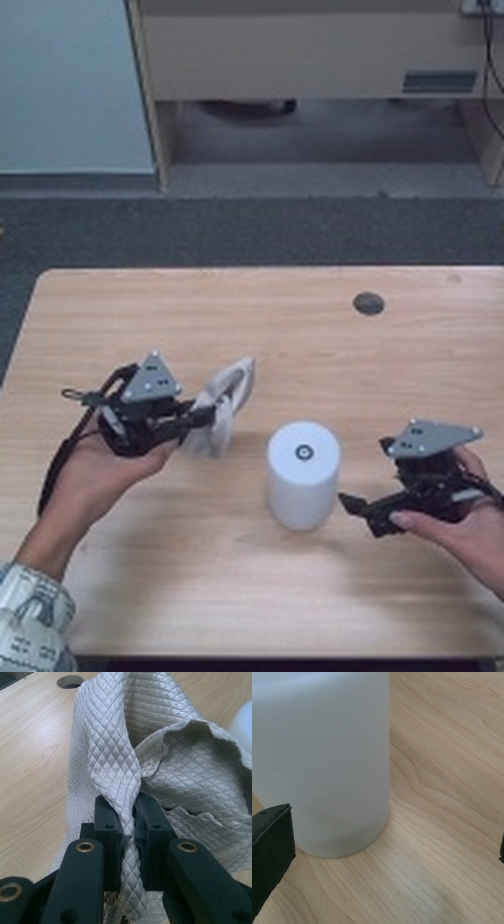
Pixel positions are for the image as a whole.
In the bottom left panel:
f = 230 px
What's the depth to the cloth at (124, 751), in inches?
3.8
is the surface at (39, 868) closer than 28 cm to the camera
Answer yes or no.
yes
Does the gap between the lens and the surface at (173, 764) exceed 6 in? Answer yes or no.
no
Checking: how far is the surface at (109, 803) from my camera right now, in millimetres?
93
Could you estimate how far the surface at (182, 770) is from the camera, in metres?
0.119
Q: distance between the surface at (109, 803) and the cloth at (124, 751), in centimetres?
2.3
